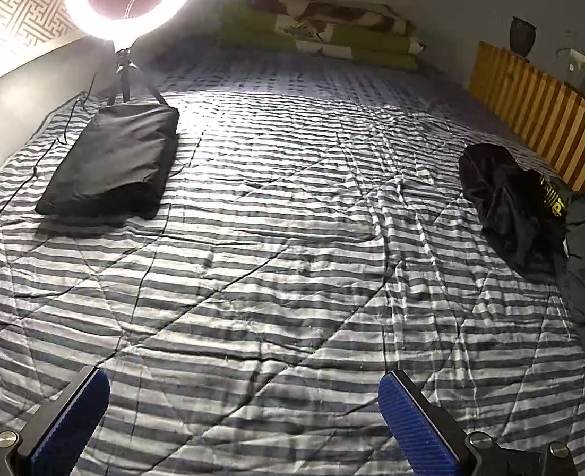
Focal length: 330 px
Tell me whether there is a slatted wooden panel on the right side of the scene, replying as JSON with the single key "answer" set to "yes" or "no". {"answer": "yes"}
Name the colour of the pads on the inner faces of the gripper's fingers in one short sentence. The pads are blue.
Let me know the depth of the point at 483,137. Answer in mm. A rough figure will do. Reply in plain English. It's 833 mm away.
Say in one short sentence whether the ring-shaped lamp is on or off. The ring-shaped lamp is on.
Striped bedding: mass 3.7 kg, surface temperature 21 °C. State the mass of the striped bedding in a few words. 3.7 kg
